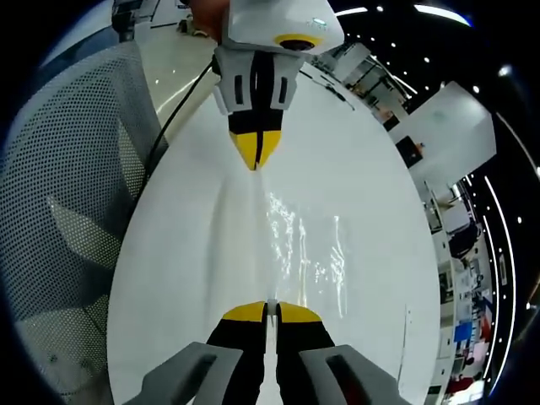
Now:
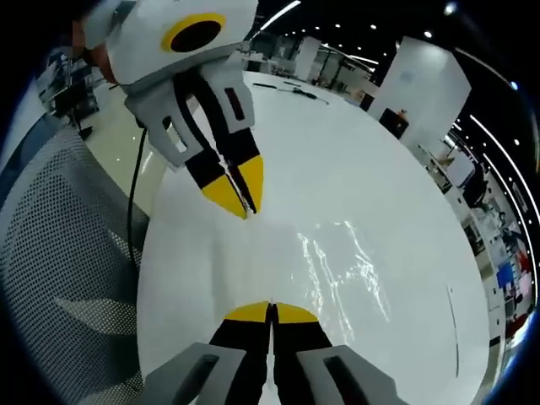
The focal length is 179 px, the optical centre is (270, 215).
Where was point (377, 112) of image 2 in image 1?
[397, 136]
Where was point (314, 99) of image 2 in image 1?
[342, 100]
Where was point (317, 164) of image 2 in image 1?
[325, 157]
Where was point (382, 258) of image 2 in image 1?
[354, 259]
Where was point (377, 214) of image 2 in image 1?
[362, 221]
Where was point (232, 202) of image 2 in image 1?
[250, 154]
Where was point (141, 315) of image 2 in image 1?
[128, 234]
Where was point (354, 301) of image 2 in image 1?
[319, 284]
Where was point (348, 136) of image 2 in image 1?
[362, 145]
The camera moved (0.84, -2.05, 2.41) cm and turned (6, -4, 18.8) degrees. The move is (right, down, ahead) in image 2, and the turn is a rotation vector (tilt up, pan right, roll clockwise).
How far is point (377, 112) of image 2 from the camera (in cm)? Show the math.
Same point in image 1: (397, 136)
Lens distortion: too large to triangulate
Depth by eye ~ 203.5 cm
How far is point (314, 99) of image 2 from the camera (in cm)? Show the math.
Same point in image 1: (342, 100)
Lens distortion: too large to triangulate
Depth by eye ~ 83.0 cm
